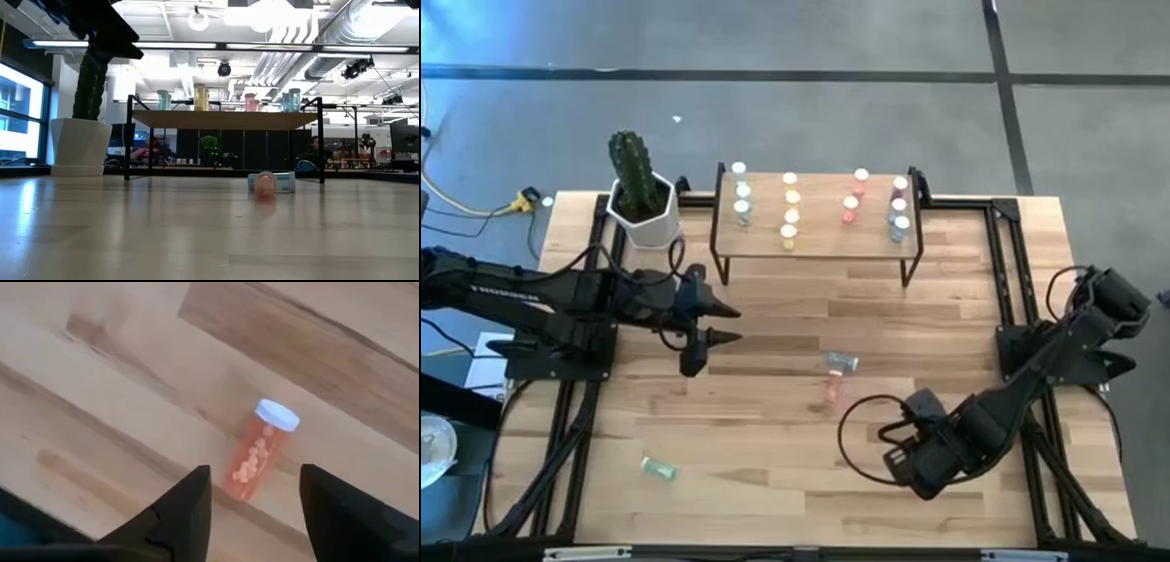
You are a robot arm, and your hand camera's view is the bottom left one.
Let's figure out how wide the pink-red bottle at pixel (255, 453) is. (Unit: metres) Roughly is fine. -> ~0.03 metres.
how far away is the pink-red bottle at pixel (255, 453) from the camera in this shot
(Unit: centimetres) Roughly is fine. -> ~22 centimetres.
